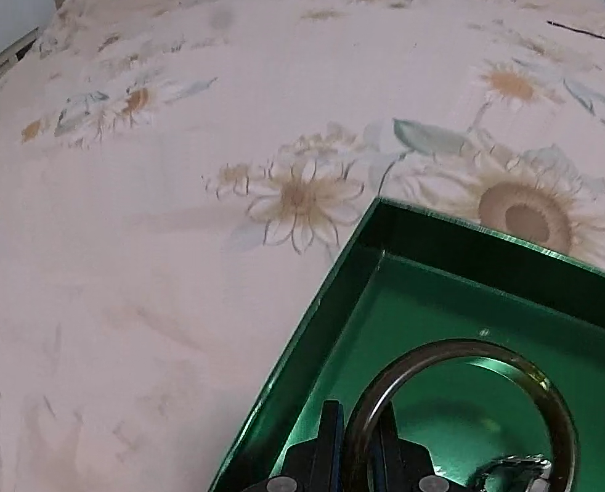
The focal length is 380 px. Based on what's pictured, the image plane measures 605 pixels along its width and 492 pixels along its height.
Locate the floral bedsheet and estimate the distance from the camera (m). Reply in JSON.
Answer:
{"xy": [162, 200], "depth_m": 0.226}

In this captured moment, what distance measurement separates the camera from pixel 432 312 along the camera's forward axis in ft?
0.494

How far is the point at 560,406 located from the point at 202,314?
147 mm

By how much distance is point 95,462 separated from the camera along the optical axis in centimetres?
12.3

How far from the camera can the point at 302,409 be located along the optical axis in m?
0.130

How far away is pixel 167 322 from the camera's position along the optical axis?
0.164m

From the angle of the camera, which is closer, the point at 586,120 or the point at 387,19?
the point at 586,120

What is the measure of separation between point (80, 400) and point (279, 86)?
0.279 metres

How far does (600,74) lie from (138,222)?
523 mm

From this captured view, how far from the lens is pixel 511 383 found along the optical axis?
0.406 ft

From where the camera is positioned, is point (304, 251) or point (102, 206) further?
point (102, 206)

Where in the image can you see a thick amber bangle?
[471, 352]

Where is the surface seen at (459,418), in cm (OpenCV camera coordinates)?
(5.7, 6.2, 11.9)

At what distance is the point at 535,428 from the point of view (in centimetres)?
11.0

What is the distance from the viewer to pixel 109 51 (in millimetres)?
604

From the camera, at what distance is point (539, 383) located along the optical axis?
96 millimetres

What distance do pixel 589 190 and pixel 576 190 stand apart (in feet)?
0.041

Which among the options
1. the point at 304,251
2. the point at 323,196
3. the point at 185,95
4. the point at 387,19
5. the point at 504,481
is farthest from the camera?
the point at 387,19

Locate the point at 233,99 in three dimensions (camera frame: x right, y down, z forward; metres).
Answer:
(-0.062, -0.127, 0.308)

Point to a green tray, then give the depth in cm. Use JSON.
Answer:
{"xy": [341, 275], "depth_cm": 13.9}
